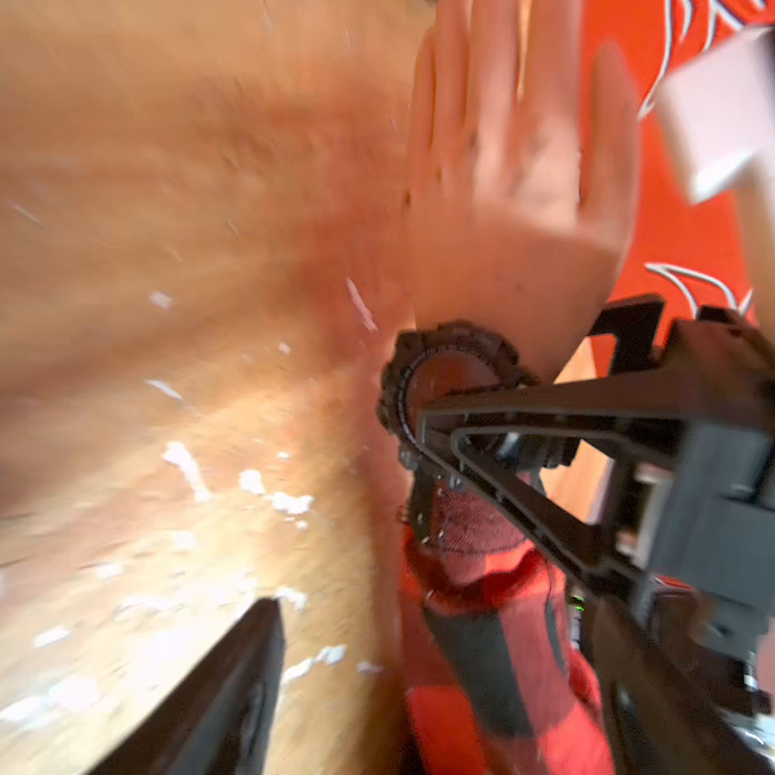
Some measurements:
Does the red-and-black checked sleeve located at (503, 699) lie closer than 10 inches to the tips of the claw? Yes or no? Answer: yes
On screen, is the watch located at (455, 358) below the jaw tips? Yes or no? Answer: no
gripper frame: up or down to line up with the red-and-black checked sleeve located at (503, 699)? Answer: down
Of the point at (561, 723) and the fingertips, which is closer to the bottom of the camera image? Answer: the point at (561, 723)
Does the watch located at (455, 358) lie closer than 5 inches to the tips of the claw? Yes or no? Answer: yes
